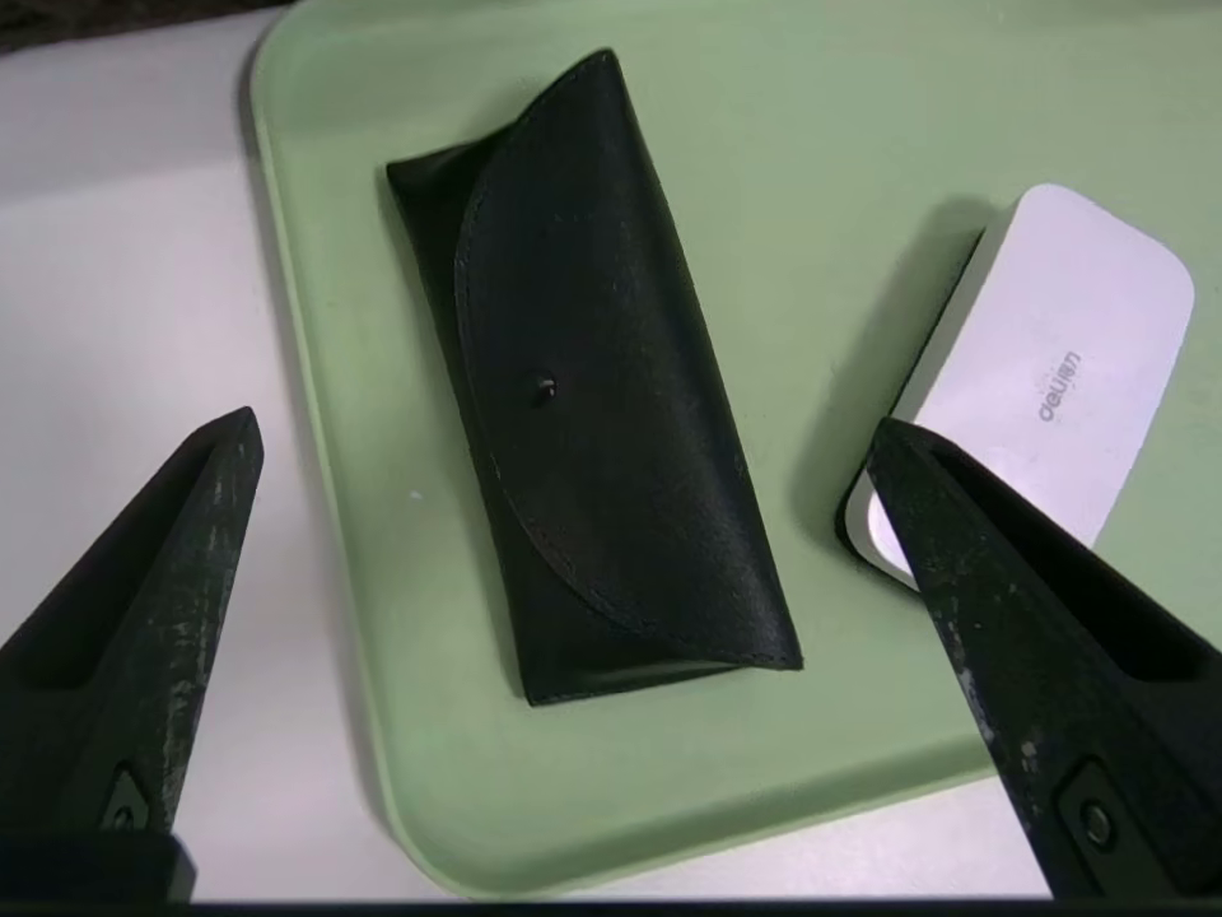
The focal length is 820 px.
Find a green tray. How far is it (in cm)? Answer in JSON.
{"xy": [853, 122], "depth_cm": 26.7}
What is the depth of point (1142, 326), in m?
0.234
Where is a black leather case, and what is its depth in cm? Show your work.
Location: (644, 594)
Opposite edges: (506, 129), (665, 683)
Apparent size = √((665 − 506)² + (683 − 129)²) = 576 px
True size ≈ 15.3 cm
Depth = focal length × true size ÷ apparent size = 820 × 15.3 ÷ 576 = 21.8 cm
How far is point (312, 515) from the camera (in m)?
0.234
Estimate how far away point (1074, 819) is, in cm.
7.9
